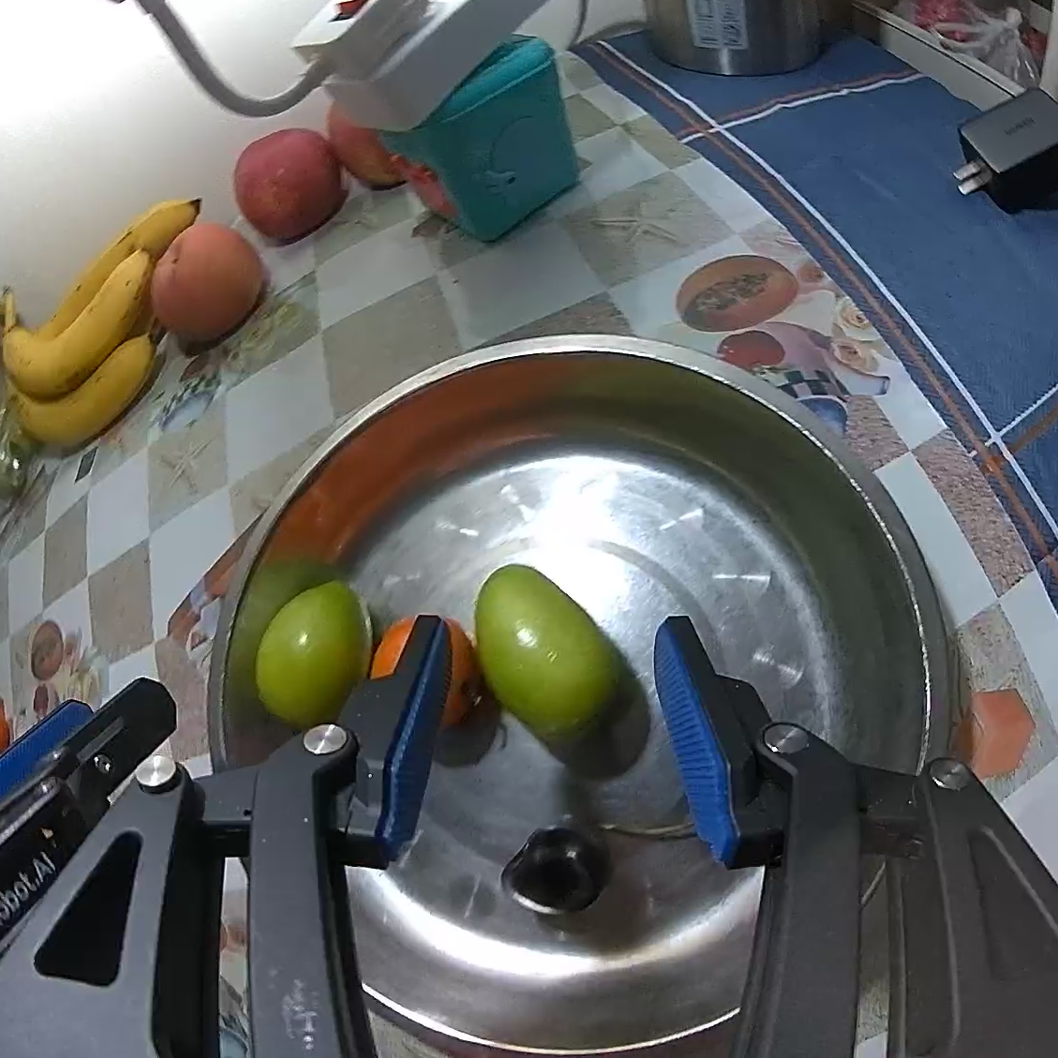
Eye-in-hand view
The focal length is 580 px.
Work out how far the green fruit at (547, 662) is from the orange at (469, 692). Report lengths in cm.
3.4 cm.
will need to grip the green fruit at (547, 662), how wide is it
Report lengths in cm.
3.5 cm.
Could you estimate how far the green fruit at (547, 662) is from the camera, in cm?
14.8 cm.
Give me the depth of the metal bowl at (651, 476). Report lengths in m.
0.195 m.
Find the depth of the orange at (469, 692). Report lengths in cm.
16.7 cm.
